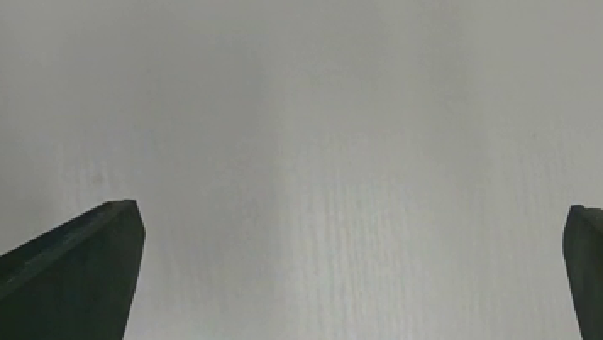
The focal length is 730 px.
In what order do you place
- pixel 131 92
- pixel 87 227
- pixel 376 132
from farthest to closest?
pixel 376 132, pixel 131 92, pixel 87 227

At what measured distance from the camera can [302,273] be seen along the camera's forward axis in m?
0.286

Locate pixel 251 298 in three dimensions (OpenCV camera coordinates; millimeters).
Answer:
(-18, 48, 279)

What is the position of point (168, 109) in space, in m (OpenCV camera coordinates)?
(-0.048, -0.023, 0.272)

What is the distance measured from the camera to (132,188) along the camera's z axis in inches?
10.49

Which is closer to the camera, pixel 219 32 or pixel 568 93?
pixel 219 32

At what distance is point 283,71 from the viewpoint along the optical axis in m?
0.287

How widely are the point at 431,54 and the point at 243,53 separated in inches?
3.26

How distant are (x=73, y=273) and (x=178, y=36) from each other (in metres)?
0.168

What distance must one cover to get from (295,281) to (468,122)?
102 millimetres

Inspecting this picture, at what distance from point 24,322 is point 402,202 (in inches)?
8.40

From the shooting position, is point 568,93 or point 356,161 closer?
point 356,161

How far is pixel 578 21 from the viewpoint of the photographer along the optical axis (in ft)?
1.107

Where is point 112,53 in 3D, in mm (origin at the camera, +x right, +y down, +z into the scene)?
(-67, -42, 266)

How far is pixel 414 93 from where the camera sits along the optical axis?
0.306m

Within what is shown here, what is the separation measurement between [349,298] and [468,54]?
4.63 inches

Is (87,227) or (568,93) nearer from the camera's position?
(87,227)

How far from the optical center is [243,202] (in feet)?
0.917

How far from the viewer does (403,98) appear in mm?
304

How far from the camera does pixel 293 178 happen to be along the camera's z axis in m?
0.286

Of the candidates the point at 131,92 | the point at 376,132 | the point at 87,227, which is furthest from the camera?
the point at 376,132

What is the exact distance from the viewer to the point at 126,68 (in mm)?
267

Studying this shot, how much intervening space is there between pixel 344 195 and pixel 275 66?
0.058 meters
